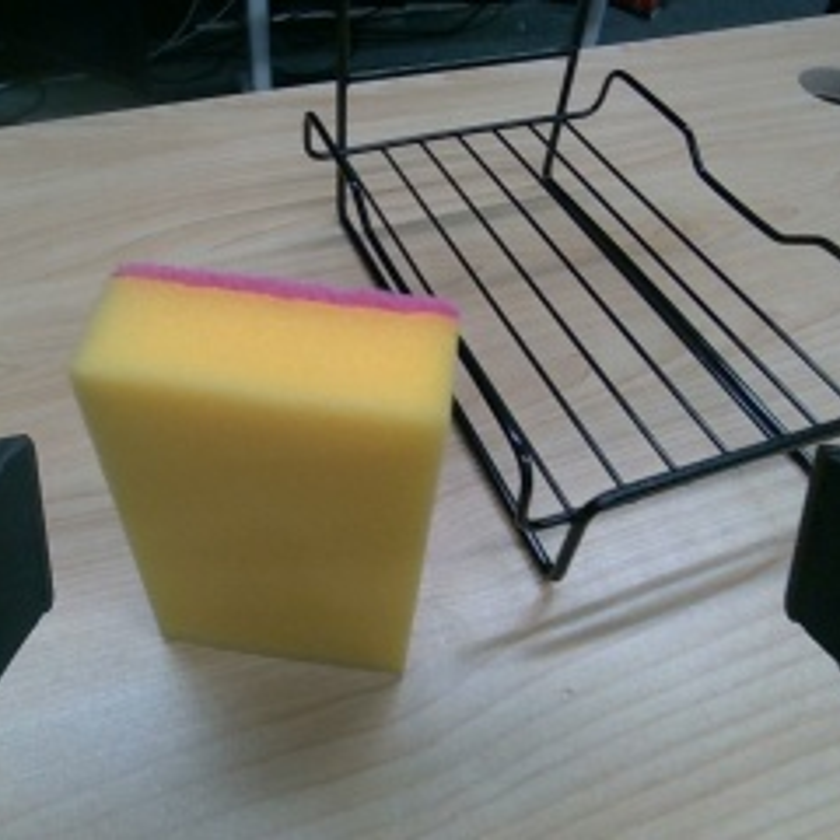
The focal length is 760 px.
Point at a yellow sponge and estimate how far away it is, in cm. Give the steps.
Pixel: (274, 463)
Opposite edges: (97, 442), (436, 489)
Size in the image = √((436 - 97)² + (489 - 442)²) = 342 px
Physical size ≈ 6.6 cm
Depth = focal length · physical size / size in the image = 760 · 6.6 / 342 = 14.7 cm
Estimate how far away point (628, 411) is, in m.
0.273
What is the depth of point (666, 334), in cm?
30.2
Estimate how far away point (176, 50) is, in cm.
182.7
